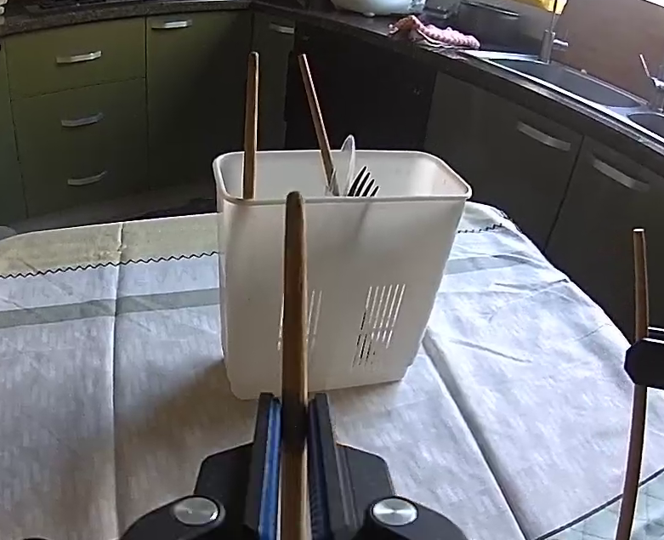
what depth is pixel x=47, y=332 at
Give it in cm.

roughly 37.5 cm

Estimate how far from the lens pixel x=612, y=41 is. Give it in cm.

roughly 120.9 cm

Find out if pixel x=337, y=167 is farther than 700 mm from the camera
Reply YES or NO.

NO

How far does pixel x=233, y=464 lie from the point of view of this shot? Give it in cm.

roughly 9.6 cm

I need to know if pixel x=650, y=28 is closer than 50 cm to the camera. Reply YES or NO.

NO

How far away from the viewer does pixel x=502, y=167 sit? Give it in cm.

roughly 108.4 cm

